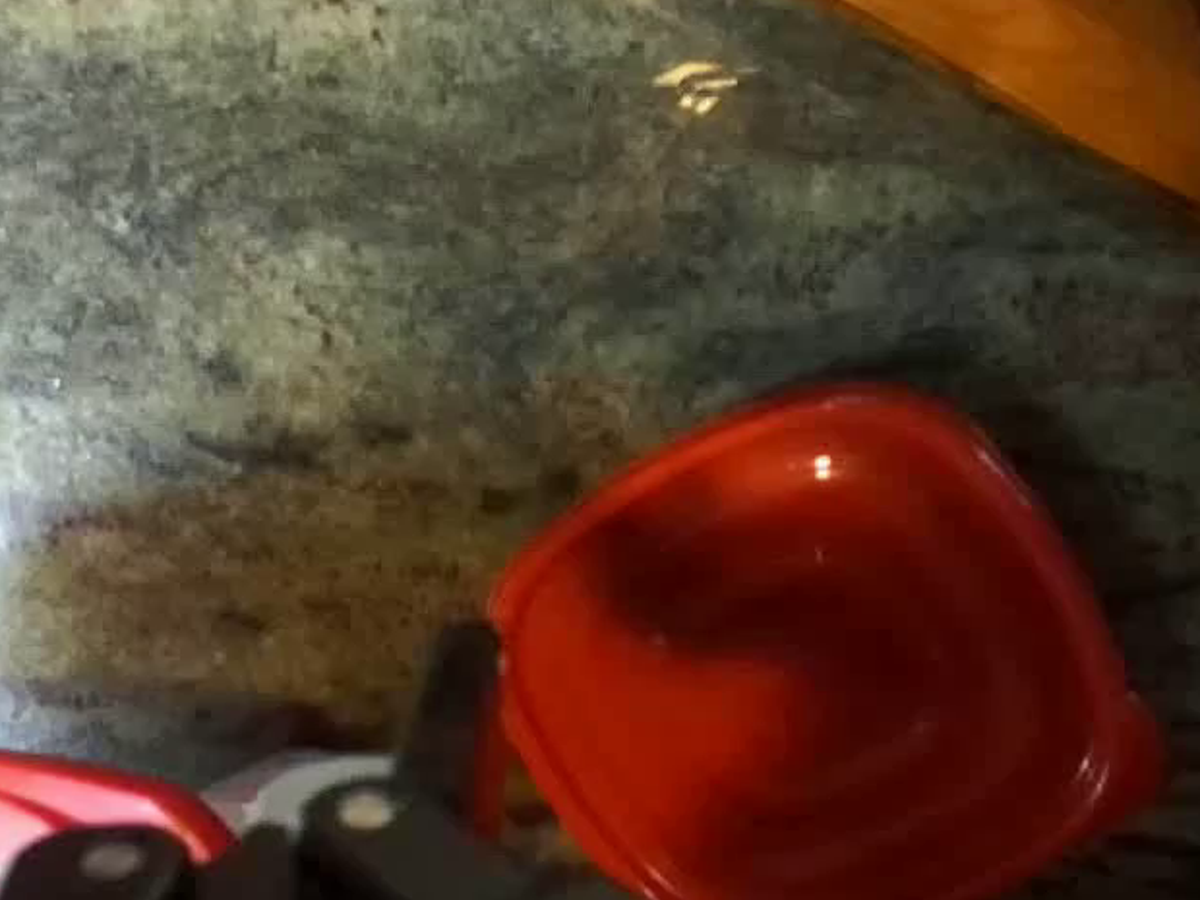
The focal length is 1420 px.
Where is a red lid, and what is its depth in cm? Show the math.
Position in the image: (825, 720)
Edge pixels: (566, 828), (1057, 537)
Size in the image = sqrt((1057 - 566)^2 + (828 - 537)^2) = 571 px
Actual size ≈ 15.7 cm
Depth = focal length * actual size / size in the image = 1420 * 15.7 / 571 = 39.0 cm
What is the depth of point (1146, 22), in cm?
120.4
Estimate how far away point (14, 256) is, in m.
0.389
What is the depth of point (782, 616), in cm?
39.2
